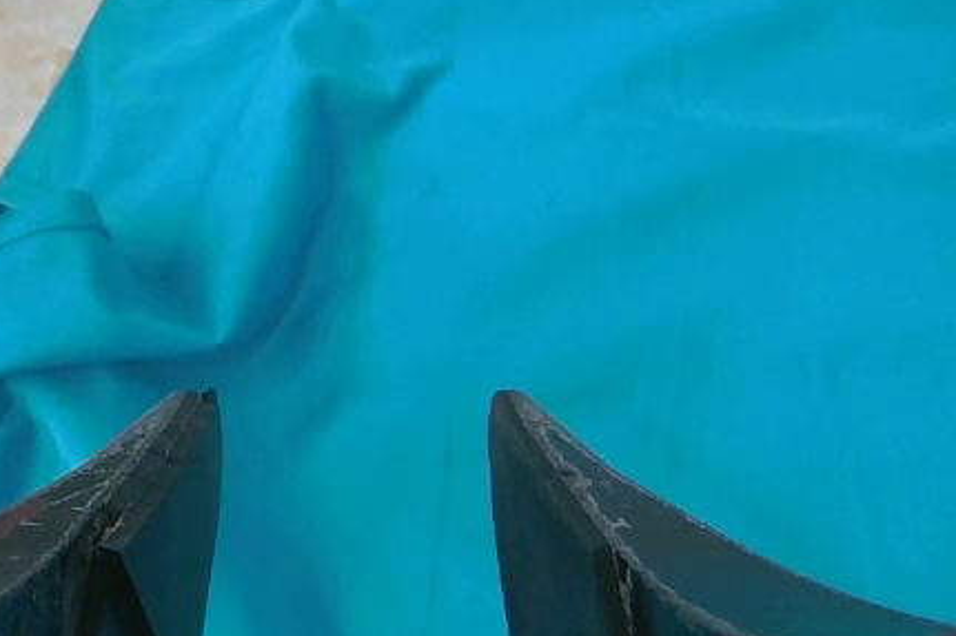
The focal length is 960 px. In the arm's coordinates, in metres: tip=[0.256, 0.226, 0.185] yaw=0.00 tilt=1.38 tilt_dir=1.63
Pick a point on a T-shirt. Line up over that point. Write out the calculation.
T-shirt: pixel (852, 216)
Where the gripper would land: (526, 602)
Error right in the image ~ 0.117 m
Error up in the image ~ 0.112 m
Image right, in the arm's axes = (cos(yaw), sin(yaw)) = (cos(0.00), sin(0.00)) = (1.000, 0.000)
Image up, in the arm's axes = (-sin(yaw), cos(yaw)) = (0.000, 1.000)
Move = error right * image right + error up * image up = 0.117 * (1.000, 0.000) + 0.112 * (0.000, 1.000) = (0.117, 0.112) m
New position = tip + move = (0.256, 0.226) + (0.117, 0.112) = (0.373, 0.338) m
Length of the move = sqrt(0.117**2 + 0.112**2) = 0.162 m
Lined up before moving (within 0.02 m)? 0.162 >= 0.02, so no
